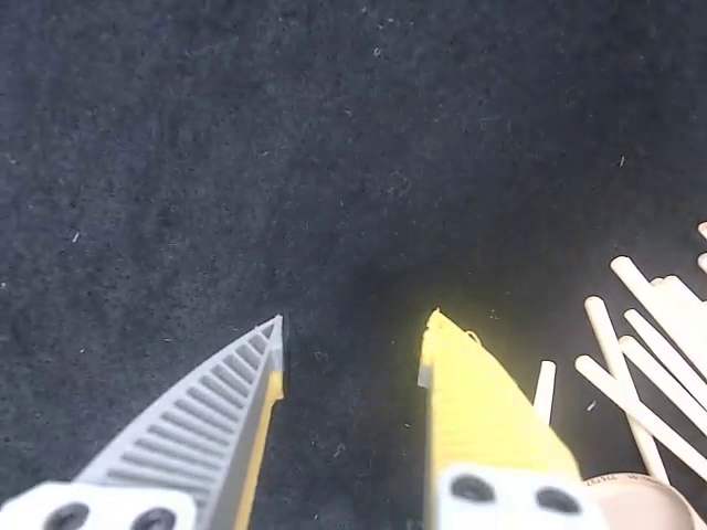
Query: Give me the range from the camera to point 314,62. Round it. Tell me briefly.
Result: That's 14 centimeters.
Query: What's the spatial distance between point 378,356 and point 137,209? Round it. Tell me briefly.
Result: Looks like 8 centimeters.
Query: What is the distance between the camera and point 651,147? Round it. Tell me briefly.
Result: Somewhere near 15 centimeters.
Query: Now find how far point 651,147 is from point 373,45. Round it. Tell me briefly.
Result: I'd say 9 centimeters.
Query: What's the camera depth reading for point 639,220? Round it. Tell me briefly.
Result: Maybe 15 centimeters.
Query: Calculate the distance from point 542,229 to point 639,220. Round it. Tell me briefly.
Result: Roughly 3 centimeters in a straight line.
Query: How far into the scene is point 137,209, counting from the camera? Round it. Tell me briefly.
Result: Around 14 centimeters.
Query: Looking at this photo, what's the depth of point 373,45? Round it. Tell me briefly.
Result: The camera is 14 centimeters from point 373,45.
